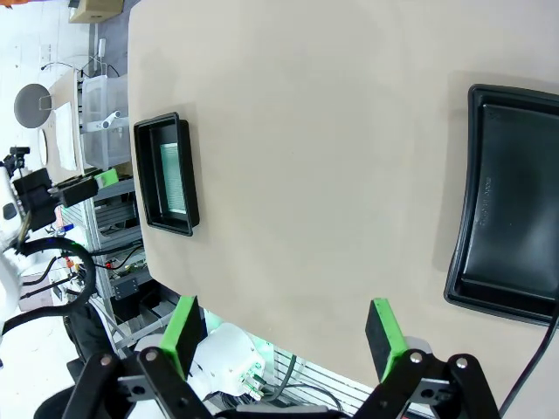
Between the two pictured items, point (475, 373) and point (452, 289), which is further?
point (452, 289)

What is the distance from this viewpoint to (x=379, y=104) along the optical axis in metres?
0.276

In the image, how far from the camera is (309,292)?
0.393 m

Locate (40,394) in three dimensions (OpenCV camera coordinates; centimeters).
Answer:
(-231.9, 171.0, 205.5)

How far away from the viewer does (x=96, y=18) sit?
6.726 ft

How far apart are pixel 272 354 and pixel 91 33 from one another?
130.22 inches

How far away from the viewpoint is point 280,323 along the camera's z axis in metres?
0.442

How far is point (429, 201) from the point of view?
10.71 inches

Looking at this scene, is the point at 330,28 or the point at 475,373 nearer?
the point at 475,373

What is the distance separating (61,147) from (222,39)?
1465 millimetres

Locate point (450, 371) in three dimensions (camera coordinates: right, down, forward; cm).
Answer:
(5.7, 5.1, 8.4)

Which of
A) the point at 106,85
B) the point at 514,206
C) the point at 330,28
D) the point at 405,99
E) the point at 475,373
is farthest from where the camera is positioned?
the point at 106,85

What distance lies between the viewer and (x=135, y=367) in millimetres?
92

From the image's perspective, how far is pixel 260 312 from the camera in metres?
0.462

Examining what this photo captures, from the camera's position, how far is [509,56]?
186mm

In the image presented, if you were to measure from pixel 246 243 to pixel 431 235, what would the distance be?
251 mm

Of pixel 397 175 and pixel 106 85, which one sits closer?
pixel 397 175

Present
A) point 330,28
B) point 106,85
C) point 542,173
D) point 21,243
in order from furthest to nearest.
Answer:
point 106,85 > point 21,243 > point 330,28 > point 542,173

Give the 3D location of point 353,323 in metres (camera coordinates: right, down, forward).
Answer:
(0.092, 0.128, 0.362)

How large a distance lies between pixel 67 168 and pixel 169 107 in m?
1.265

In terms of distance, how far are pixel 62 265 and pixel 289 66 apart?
223.7 centimetres

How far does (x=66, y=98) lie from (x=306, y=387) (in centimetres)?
154.4

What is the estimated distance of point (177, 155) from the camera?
0.486 metres
